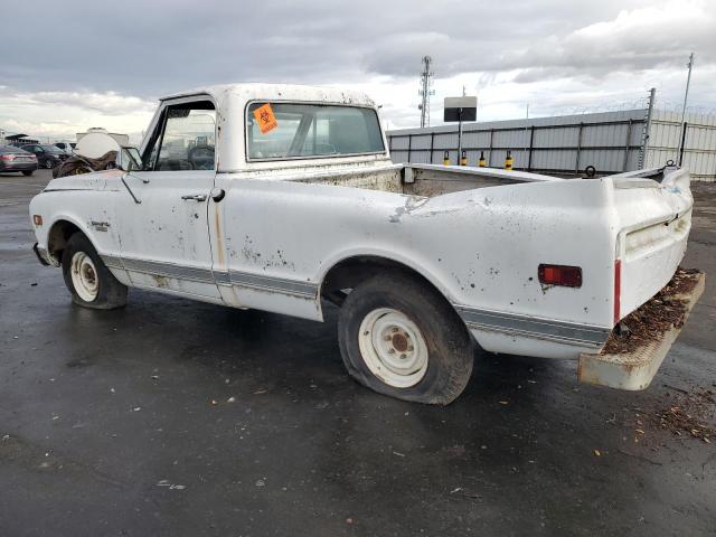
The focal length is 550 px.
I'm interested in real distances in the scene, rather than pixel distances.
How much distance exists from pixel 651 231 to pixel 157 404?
9.78 ft

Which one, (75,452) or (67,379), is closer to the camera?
(75,452)

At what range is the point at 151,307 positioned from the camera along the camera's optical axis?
535 centimetres

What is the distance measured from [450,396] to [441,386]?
0.09 metres

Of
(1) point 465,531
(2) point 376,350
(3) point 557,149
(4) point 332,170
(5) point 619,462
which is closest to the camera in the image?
(1) point 465,531

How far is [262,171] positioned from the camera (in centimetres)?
387

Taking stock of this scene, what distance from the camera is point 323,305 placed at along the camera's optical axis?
5.32m

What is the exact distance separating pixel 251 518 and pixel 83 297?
381 centimetres

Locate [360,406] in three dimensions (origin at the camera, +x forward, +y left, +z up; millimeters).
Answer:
(3248, -17, -821)

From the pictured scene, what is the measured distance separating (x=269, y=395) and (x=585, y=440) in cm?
184

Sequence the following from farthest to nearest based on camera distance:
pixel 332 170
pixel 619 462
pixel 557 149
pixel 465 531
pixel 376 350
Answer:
pixel 557 149, pixel 332 170, pixel 376 350, pixel 619 462, pixel 465 531

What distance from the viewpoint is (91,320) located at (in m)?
4.93

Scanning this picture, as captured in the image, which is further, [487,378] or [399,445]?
[487,378]

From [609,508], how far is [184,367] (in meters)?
2.79

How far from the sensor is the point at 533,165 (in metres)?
23.4

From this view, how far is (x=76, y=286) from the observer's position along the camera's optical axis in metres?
5.29

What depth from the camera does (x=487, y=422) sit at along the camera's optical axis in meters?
3.07

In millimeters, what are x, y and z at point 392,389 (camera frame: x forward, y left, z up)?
(3293, -206, -731)

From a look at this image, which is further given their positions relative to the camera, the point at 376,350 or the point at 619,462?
the point at 376,350

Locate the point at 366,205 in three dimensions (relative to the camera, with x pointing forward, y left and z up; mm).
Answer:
(3027, -46, 350)

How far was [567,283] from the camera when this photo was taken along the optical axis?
2.48 meters

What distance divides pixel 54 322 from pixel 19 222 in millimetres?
8097

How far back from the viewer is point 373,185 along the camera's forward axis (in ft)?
15.2
